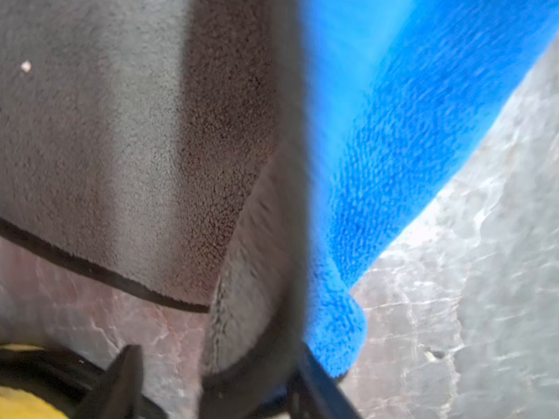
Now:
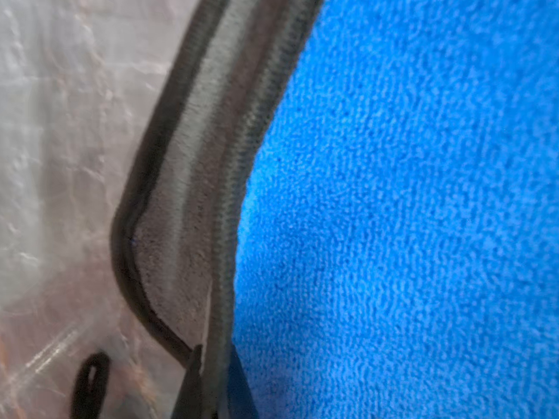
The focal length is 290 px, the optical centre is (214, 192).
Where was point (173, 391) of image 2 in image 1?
out of view
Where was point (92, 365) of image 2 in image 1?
out of view
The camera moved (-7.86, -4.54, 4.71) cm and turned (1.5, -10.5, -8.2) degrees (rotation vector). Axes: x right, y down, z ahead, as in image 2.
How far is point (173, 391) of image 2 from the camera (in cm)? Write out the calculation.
Match in image 1: out of view, so can't triangulate
Depth by eye ≈ 13.2 cm
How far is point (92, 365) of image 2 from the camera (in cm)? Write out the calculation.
Match in image 1: out of view, so can't triangulate
Depth by eye ≈ 13.8 cm
